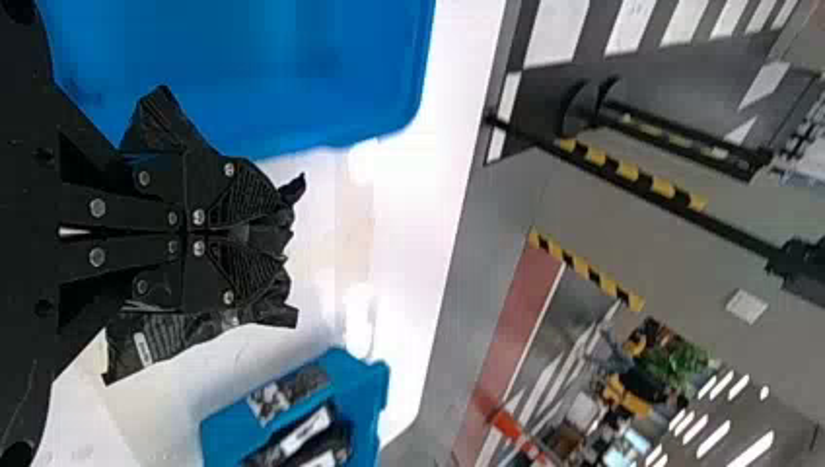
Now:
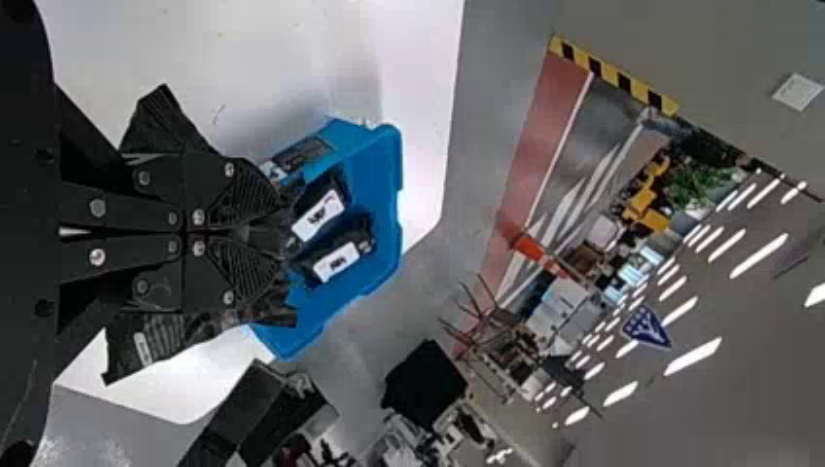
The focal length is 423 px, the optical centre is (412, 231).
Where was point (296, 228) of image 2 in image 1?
[284, 445]
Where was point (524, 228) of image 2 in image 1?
[501, 403]
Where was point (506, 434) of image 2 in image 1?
out of view
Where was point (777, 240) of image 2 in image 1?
[764, 438]
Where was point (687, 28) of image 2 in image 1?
[645, 239]
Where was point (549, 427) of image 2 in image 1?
out of view
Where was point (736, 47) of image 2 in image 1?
[687, 261]
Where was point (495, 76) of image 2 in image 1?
[478, 259]
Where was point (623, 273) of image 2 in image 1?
[609, 458]
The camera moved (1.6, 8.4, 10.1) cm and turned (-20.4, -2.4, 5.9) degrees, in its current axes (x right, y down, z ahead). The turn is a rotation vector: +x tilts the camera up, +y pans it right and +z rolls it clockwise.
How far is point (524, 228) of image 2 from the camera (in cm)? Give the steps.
Same point in image 1: (501, 403)
Lens distortion: small
With the camera's turn undone = (501, 403) rotated by (20.4, 2.4, -5.9) degrees = (522, 235)
Parallax in y = 235 - 228 = 7 px, too small to triangulate
Depth ≈ 497.7 cm
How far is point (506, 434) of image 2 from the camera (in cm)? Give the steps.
Same point in image 1: out of view, so can't triangulate
Depth ≈ 721.9 cm
